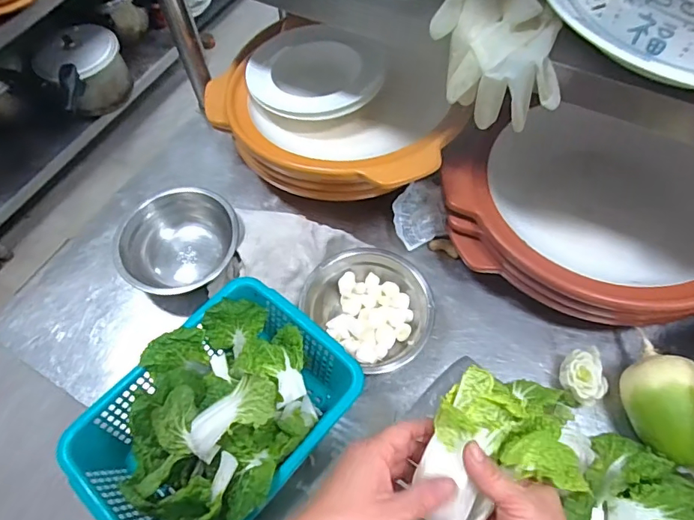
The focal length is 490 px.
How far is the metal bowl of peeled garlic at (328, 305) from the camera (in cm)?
65.8
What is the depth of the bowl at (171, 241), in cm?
71.5
